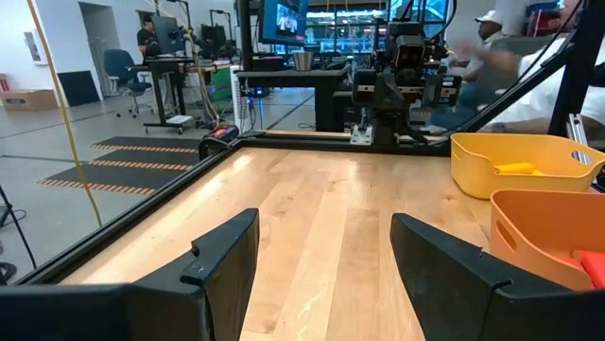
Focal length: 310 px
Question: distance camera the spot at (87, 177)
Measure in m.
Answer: Roughly 2.78 metres.

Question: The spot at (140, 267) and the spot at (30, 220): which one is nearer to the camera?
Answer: The spot at (140, 267).

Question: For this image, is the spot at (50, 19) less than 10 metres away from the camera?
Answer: Yep.

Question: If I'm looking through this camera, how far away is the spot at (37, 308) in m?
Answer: Roughly 0.03 metres.

